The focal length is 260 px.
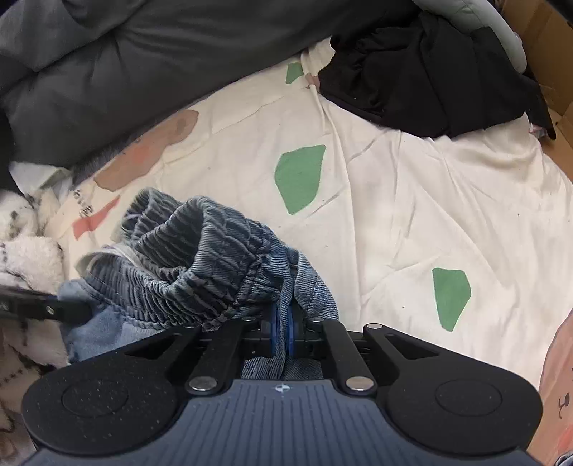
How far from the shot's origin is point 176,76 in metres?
0.327

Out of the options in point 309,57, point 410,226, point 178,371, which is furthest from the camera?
point 309,57

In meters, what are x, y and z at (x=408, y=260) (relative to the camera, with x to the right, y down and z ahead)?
(0.114, 0.016, 0.222)

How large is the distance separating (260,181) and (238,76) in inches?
9.30

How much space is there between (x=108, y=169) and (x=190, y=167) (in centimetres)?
20.0

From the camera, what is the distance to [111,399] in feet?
0.144

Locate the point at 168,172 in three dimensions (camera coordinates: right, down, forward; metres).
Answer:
(-0.156, -0.094, 0.327)

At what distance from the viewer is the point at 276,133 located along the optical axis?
30.1 cm

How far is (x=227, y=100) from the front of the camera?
359 millimetres

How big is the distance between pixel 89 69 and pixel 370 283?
0.478 meters

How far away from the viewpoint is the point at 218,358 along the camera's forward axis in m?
0.069

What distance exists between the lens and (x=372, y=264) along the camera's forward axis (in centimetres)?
22.8

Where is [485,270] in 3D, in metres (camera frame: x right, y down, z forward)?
(0.194, 0.027, 0.198)

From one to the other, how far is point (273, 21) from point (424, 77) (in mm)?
236

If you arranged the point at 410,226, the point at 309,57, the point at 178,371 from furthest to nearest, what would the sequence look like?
the point at 309,57, the point at 410,226, the point at 178,371

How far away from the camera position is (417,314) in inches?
8.01

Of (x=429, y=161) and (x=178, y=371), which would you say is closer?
(x=178, y=371)

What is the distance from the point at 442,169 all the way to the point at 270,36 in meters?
0.315

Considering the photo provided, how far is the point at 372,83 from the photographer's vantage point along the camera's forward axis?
28.0 cm

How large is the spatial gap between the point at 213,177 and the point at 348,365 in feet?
0.904

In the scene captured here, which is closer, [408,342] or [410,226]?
[408,342]

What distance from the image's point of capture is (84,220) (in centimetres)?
33.7
